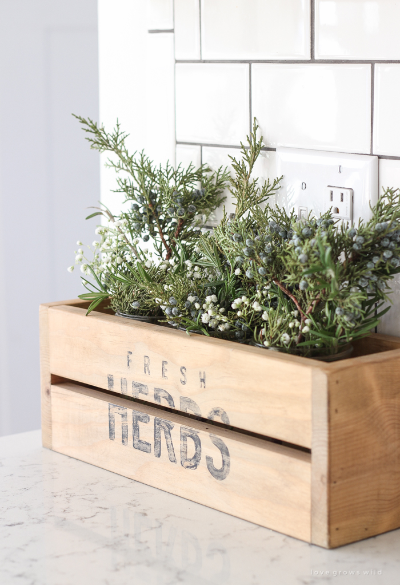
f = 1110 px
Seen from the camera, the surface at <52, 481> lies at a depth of 96.9 cm.
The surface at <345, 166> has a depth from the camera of 93.8 cm.
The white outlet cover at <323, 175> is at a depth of 95.8 cm.
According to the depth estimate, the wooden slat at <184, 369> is 91.0 cm from the camera.
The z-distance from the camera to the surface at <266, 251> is 87.9 cm.
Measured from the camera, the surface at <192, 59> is 106.9 cm away.
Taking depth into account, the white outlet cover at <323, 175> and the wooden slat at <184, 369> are 20.8 cm apart.
